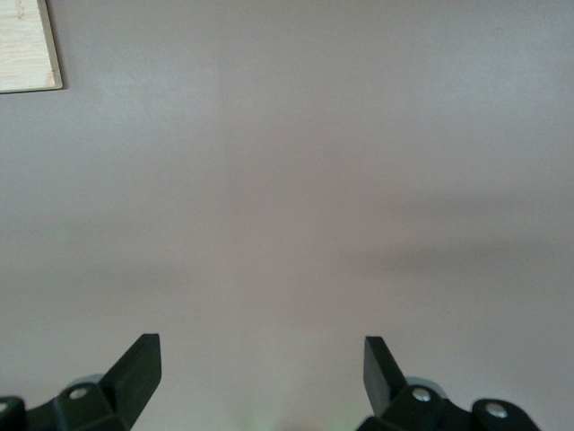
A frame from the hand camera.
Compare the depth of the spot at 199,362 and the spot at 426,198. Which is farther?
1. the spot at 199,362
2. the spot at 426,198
1
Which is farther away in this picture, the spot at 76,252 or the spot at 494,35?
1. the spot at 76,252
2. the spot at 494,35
1
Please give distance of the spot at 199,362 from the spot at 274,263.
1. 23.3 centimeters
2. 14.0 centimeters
1
